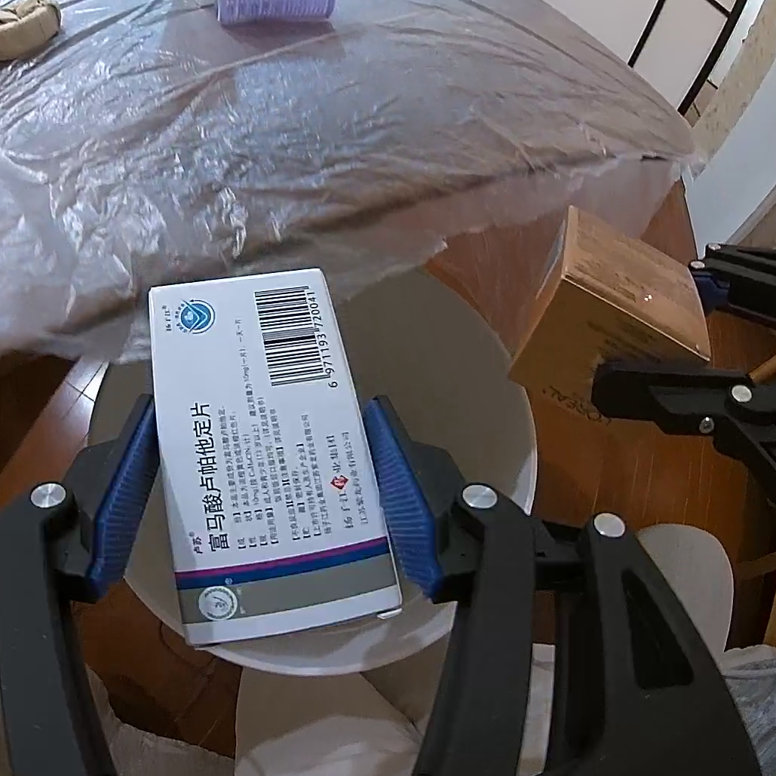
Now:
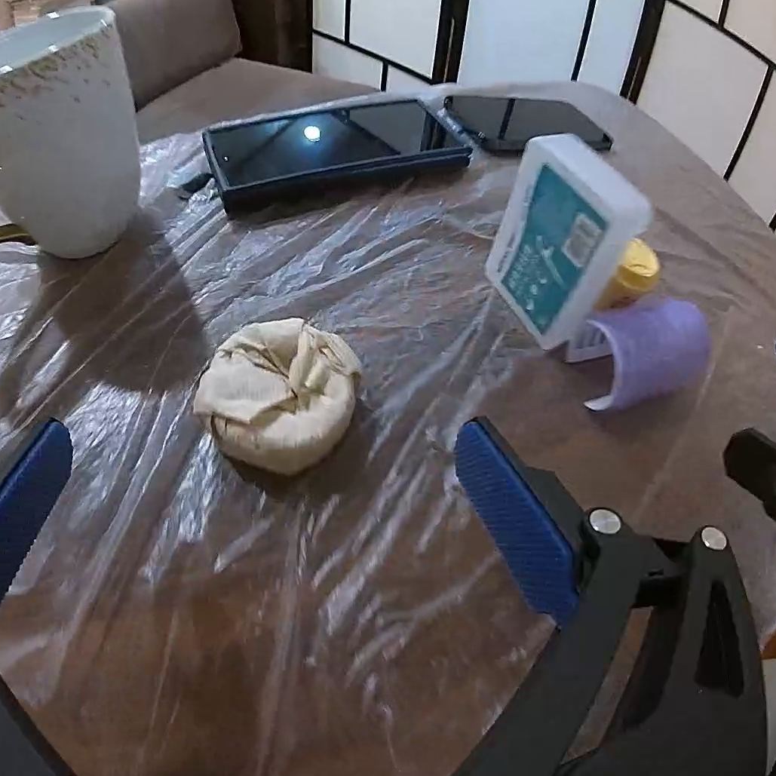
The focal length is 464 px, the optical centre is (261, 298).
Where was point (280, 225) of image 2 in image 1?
out of view
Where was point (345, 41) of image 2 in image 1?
out of view
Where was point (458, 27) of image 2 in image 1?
out of view
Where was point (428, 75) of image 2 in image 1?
out of view
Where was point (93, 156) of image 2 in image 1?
out of view
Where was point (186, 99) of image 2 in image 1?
hidden
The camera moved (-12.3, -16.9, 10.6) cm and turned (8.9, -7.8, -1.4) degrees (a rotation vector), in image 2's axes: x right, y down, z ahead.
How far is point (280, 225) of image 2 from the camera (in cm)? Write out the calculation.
Match in image 1: out of view, so can't triangulate
Depth ≈ 23.5 cm
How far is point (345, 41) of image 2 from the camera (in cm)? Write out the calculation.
Match in image 1: out of view, so can't triangulate
Depth ≈ 154.0 cm
